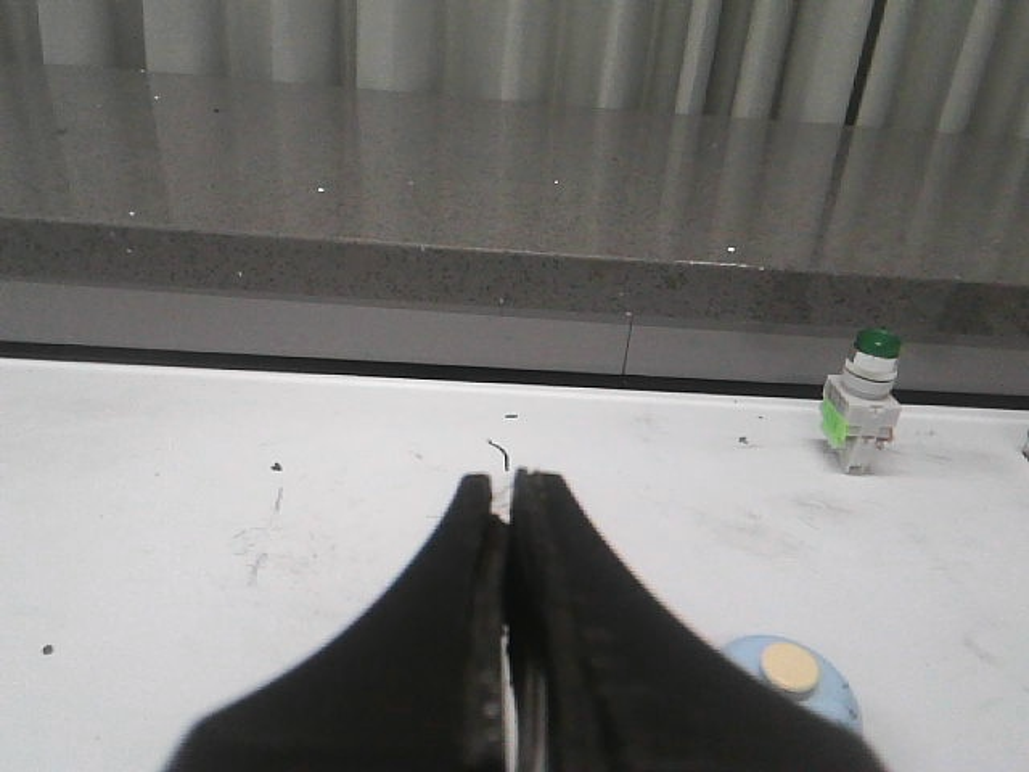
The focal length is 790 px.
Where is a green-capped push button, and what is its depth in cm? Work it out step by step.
Pixel: (864, 398)
Edge pixels: (860, 332), (860, 472)
Size in pixels = 472 - 332 = 140 px
Physical size ≈ 8.4 cm
Distance from the camera = focal length · physical size / size in pixels = 790 · 8.4 / 140 = 47.4 cm
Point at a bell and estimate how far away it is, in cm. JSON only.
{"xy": [796, 684], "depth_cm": 28.1}
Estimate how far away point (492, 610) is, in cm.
8.8
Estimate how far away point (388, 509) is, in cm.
41.0
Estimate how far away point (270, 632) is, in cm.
32.9
